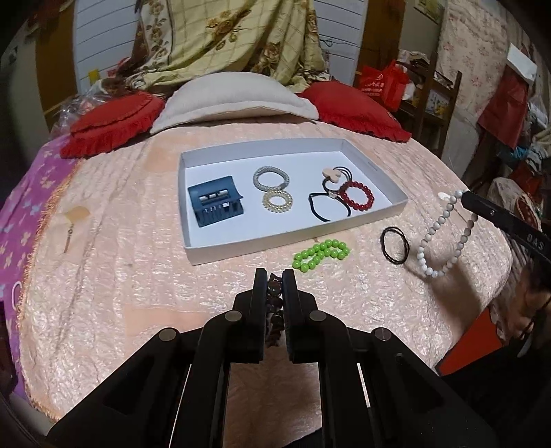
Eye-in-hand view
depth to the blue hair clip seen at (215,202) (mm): 256
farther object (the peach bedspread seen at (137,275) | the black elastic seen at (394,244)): black elastic
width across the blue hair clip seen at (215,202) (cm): 6
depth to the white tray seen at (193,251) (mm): 202
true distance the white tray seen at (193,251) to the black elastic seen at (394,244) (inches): 10
